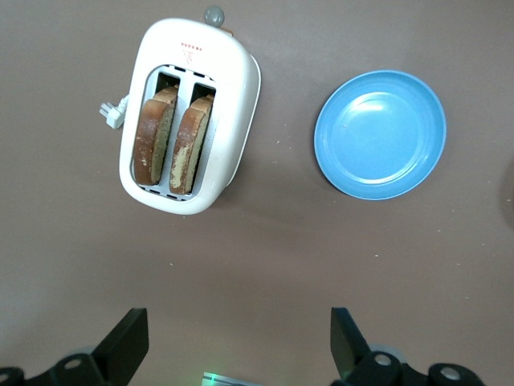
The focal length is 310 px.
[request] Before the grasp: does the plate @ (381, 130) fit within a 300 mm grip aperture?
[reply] yes
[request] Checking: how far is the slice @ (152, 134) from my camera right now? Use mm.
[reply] about 313 mm
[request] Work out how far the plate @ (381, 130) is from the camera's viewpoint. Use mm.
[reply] about 491 mm
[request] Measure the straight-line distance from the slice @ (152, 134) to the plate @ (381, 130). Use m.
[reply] about 0.351 m
